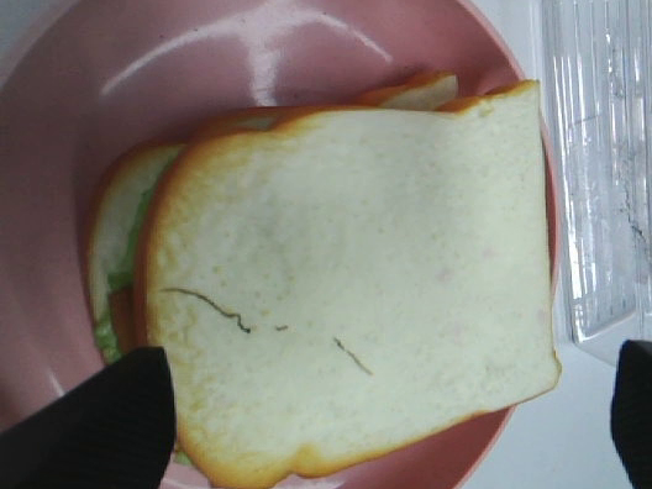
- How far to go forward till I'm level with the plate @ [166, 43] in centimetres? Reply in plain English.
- The plate @ [166, 43]: 8.4 centimeters.
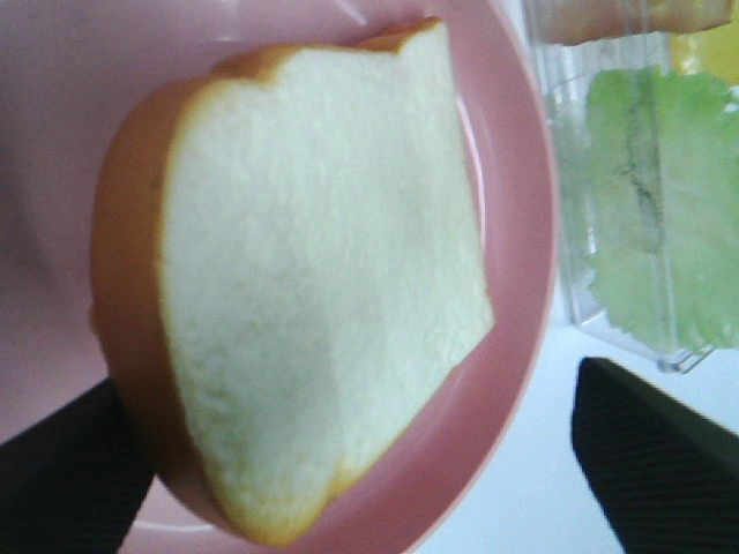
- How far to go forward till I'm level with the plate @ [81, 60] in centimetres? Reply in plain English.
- The plate @ [81, 60]: 4.3 centimeters.
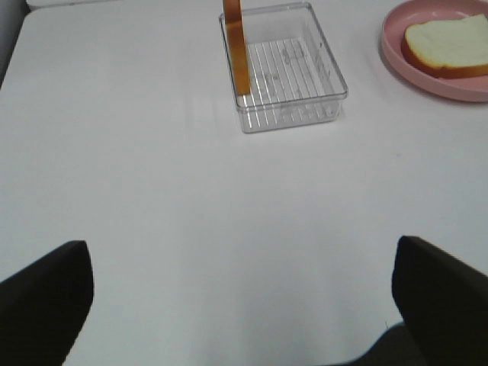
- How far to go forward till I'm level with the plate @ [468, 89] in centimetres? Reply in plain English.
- The plate @ [468, 89]: 35.1 centimeters.
